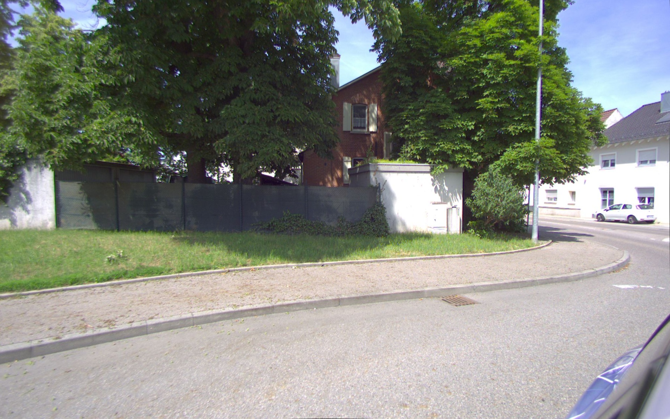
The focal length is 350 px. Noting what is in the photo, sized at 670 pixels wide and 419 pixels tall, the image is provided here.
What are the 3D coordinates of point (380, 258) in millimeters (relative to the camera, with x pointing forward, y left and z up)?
(7516, -1088, -1108)

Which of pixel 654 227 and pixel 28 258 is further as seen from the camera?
pixel 654 227

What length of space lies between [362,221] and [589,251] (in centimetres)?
633

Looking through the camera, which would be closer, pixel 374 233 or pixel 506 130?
pixel 374 233

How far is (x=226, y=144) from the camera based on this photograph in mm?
9115

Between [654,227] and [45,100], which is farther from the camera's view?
[654,227]

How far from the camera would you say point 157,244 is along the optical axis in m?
7.28

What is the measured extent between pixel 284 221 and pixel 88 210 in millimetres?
6205

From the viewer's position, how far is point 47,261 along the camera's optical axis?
5.90 m

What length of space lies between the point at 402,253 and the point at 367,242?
4.87 ft

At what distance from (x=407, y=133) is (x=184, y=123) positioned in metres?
7.65

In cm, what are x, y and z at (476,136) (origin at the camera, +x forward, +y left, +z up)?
(1223, -516, 235)

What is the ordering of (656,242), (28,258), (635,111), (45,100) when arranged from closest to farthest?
(28,258) → (45,100) → (656,242) → (635,111)

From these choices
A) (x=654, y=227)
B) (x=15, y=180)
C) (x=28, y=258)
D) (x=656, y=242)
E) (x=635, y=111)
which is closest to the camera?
(x=28, y=258)

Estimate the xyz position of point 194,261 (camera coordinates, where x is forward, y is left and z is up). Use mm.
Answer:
(6399, 2517, -989)

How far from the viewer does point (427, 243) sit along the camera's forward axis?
29.3 ft

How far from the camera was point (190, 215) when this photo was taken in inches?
423

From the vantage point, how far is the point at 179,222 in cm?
1075

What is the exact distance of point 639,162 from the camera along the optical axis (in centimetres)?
2645

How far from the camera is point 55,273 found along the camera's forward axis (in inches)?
212

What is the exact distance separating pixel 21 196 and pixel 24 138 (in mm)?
3202

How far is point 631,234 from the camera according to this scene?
17.1 m

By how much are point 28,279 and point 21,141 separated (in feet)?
18.6
